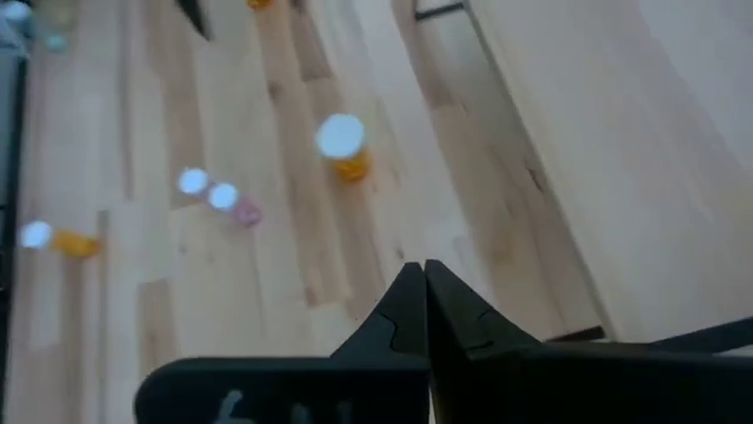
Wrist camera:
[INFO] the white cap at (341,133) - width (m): 0.04
